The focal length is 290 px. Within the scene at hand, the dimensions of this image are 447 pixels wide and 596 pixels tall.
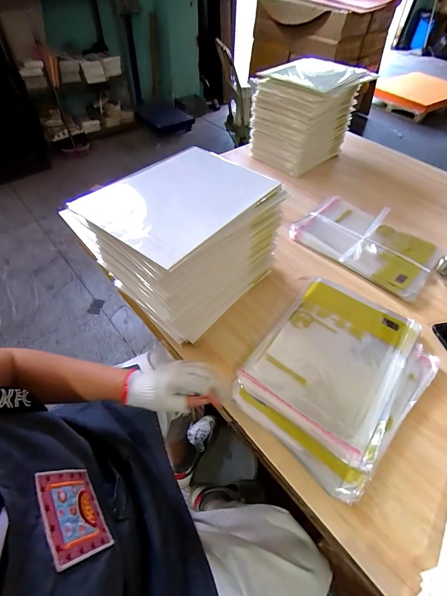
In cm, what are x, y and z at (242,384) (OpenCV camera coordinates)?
(3.4, 15.6, 52.6)

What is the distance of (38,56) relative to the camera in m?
1.873

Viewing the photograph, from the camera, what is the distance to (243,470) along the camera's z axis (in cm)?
94.2

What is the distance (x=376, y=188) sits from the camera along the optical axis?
3.047 feet

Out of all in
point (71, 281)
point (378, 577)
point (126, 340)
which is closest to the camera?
point (378, 577)

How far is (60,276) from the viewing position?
1.630 meters

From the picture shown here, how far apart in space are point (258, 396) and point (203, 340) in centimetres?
15.4

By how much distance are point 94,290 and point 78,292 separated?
9.0 centimetres

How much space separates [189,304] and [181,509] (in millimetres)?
344

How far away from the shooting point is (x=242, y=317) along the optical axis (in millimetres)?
634

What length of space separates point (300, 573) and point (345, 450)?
21.3cm

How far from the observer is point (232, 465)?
951 mm

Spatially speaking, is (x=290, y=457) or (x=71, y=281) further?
(x=71, y=281)

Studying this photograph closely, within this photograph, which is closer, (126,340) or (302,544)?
(302,544)

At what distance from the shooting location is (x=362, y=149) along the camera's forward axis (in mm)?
1095

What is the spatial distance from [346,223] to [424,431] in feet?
1.752

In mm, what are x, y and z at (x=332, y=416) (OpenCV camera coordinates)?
(183, 200, 496)

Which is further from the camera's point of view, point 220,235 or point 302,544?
point 302,544

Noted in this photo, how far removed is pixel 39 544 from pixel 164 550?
27.5 cm

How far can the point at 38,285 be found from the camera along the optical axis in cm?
159.3

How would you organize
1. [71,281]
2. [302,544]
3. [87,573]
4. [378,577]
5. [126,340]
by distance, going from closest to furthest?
[87,573], [378,577], [302,544], [126,340], [71,281]

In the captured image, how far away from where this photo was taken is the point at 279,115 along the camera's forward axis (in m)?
0.889

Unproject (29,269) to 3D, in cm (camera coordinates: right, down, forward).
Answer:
(-106.8, -16.0, 161.9)
